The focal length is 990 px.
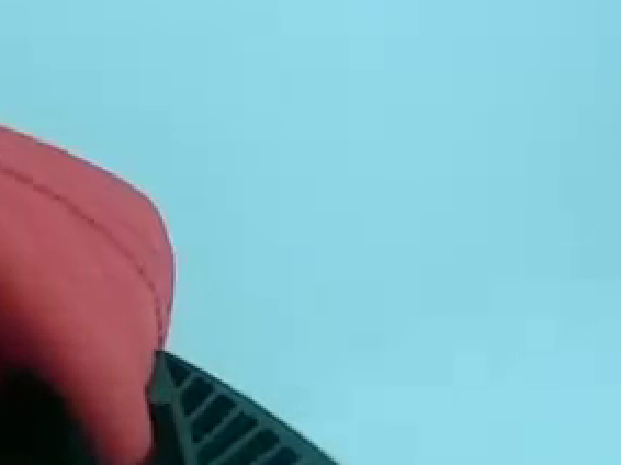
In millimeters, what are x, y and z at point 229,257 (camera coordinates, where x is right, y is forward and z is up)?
(-52, 637, -16)

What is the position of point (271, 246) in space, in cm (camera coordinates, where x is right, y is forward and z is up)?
(-2.6, 64.3, -0.9)

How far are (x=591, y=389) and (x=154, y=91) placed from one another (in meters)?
0.37

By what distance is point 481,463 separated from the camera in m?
0.70

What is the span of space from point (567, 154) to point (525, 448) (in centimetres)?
20.2

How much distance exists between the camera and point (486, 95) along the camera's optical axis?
655mm

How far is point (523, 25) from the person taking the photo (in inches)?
25.50

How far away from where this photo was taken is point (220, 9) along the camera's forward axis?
58.9 cm

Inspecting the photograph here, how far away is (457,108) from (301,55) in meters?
0.11

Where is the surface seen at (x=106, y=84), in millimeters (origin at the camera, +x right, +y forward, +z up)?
(-122, 581, 89)

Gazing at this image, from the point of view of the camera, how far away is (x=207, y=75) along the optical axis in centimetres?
59.8

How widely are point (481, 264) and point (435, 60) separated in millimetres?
145

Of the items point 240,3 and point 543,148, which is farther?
point 543,148

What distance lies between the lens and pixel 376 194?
0.65 meters

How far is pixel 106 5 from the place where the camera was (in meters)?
0.57

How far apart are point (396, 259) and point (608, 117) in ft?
0.56

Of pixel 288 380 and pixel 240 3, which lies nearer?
pixel 240 3

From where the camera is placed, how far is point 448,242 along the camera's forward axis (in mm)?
679

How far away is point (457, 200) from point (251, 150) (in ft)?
0.48

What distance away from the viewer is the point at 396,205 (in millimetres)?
660

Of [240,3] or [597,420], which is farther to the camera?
[597,420]
